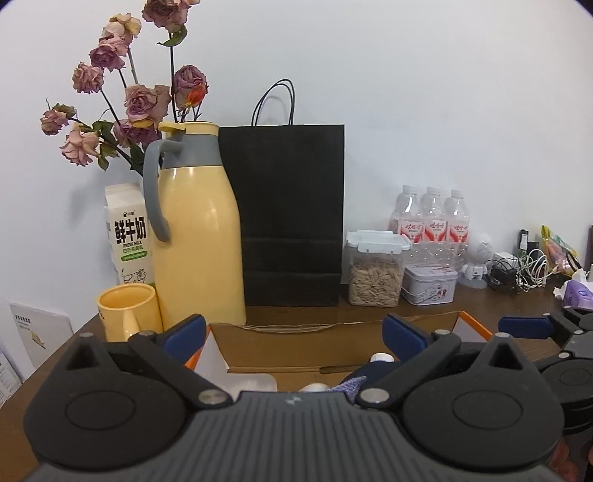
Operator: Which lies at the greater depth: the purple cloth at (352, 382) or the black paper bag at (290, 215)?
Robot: the black paper bag
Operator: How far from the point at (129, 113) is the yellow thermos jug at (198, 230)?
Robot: 222 millimeters
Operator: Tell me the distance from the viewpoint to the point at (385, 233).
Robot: 557 millimeters
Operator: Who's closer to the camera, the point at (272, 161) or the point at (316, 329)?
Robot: the point at (316, 329)
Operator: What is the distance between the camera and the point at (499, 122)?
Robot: 528 millimeters
